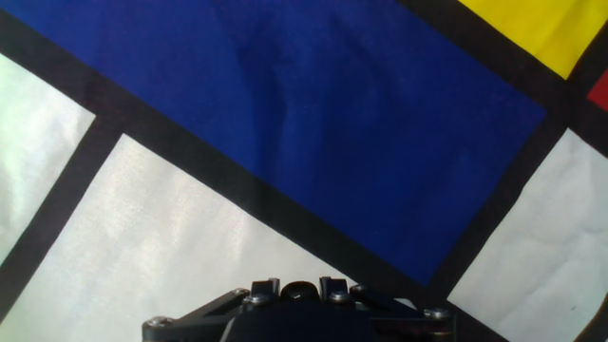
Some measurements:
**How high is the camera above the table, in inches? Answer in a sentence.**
It's 12.1 in up.

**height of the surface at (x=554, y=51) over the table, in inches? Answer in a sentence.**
Its height is 0.0 in.

